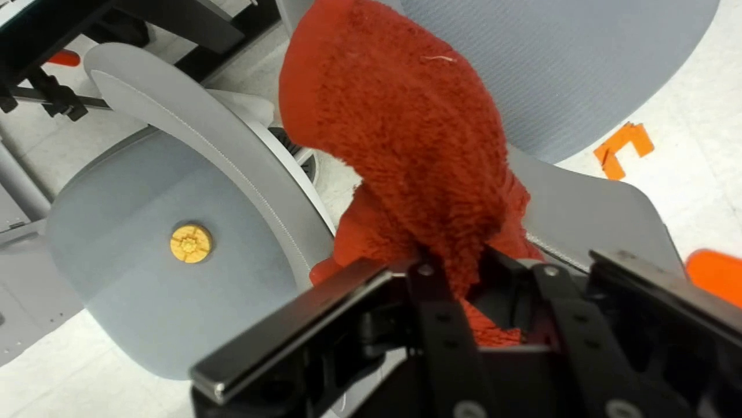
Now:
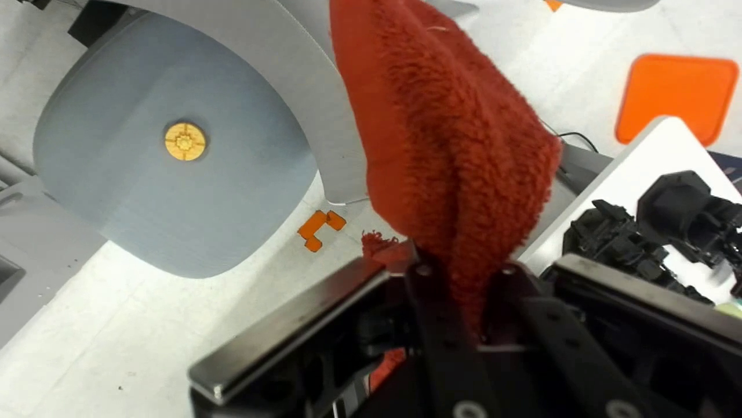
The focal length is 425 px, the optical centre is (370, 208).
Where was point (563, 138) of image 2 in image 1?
hidden
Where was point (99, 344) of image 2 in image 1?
[65, 388]
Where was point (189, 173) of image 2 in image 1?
[185, 275]
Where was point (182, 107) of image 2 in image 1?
[199, 209]
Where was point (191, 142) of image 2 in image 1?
[195, 246]
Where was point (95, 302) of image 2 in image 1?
[76, 346]
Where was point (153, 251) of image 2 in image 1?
[127, 338]
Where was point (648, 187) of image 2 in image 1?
out of view
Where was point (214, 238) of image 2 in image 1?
[191, 343]
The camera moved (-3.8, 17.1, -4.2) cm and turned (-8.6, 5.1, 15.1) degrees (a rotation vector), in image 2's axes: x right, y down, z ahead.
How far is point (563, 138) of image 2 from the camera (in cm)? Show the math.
Match in image 1: hidden, so can't triangulate
Depth by eye ≈ 140.5 cm
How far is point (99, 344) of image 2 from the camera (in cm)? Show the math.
Match in image 1: (65, 388)
Lens distortion: small
Without the rotation = (65, 388) rotated by (8.6, -5.1, -15.1) degrees = (78, 402)
Parallax in y = 402 − 344 = 58 px
Pixels from centre = 402 − 208 = 194 px
Depth = (focal length × move down − pixels from centre × move ahead) / parallax = (425 × 17.1 − 194 × (-4.2)) / 58 = (7267.5 − (-814.8)) / 58 = 8082.3 / 58 = 139.3 cm
